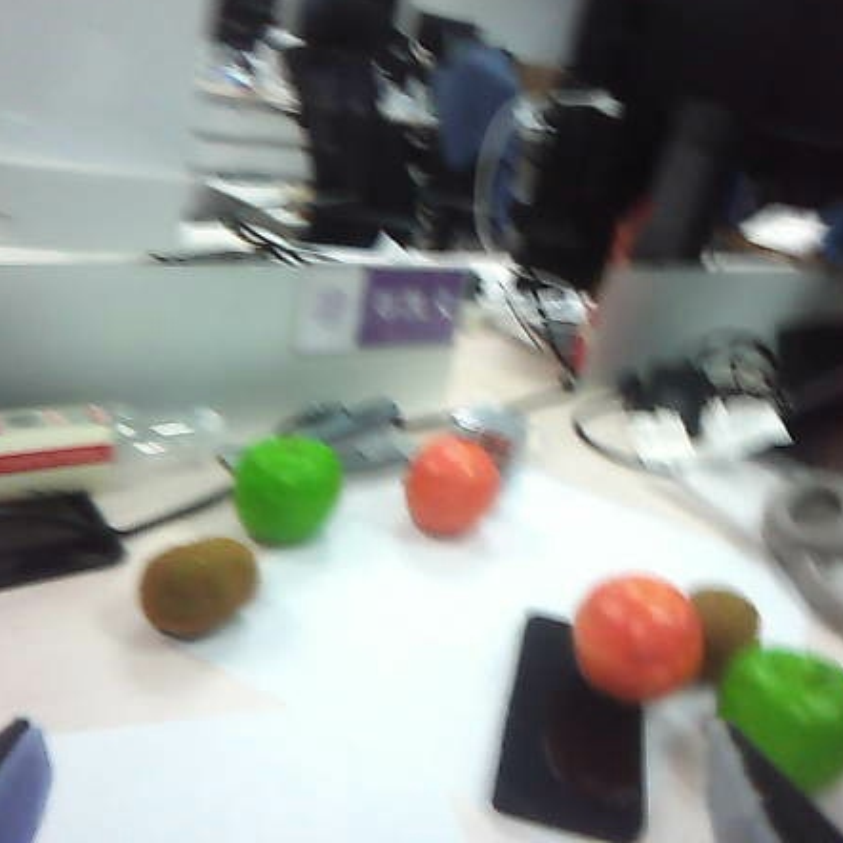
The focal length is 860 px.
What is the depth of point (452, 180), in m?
3.73
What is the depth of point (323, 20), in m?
2.30
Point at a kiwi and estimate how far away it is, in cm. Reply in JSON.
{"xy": [195, 584], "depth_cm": 50.4}
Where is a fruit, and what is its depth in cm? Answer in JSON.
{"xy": [796, 704], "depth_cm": 46.1}
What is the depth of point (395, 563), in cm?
63.4
